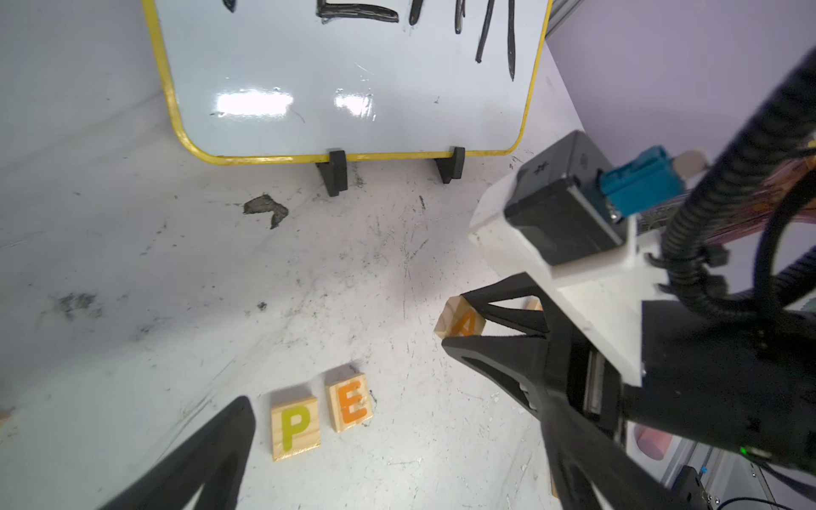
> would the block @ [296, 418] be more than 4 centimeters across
no
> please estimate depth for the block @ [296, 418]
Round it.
Approximately 19 centimeters.
